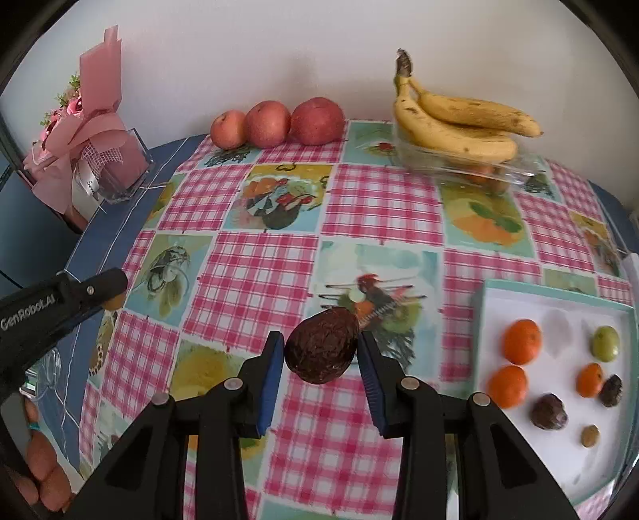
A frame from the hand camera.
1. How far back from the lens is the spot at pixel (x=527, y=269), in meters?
Depth: 0.174 meters.
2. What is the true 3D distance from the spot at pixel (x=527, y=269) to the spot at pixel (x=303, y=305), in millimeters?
Roughly 217 millimeters in a straight line.
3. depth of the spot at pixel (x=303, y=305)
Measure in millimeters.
I'd estimate 200 millimeters.
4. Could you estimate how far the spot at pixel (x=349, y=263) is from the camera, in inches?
Looks like 8.3 inches.
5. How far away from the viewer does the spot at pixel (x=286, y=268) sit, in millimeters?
The depth is 220 millimeters.
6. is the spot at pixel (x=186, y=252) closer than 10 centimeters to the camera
No
